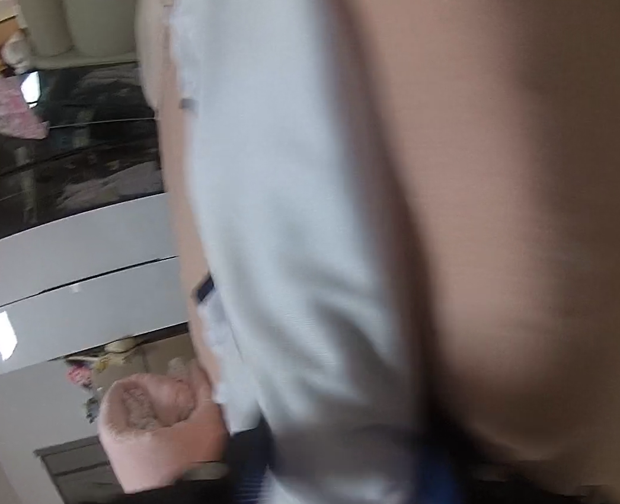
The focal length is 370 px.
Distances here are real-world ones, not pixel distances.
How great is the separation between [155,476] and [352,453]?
101.9 centimetres

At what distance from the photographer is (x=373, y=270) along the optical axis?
0.09 metres

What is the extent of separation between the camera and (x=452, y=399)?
0.295 ft

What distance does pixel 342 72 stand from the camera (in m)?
0.09

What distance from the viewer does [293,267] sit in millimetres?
100

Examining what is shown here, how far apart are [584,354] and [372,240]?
0.06 meters

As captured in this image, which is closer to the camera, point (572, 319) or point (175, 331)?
point (572, 319)

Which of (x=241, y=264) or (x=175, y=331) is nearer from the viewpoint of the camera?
(x=241, y=264)

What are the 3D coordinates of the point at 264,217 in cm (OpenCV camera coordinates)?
(-1.3, -1.0, 10.4)

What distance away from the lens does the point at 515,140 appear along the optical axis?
0.207 ft

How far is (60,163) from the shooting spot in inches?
66.55

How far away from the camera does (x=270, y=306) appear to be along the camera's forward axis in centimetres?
10.3

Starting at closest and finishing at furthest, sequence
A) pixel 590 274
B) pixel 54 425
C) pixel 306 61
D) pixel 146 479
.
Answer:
pixel 590 274 → pixel 306 61 → pixel 146 479 → pixel 54 425

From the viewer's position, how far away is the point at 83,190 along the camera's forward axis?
5.747 feet

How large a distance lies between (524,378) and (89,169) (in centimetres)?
220.1

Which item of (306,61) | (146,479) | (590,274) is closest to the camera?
(590,274)

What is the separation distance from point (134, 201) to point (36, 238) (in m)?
0.61

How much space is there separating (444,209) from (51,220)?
7.095 ft

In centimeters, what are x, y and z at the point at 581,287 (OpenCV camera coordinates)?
(5.4, 0.5, 5.8)

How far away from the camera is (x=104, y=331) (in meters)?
1.73

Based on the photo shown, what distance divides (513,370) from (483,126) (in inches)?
2.21

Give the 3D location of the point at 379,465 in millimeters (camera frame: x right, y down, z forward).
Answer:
(18, 56, 84)

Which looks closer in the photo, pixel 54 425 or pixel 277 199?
pixel 277 199
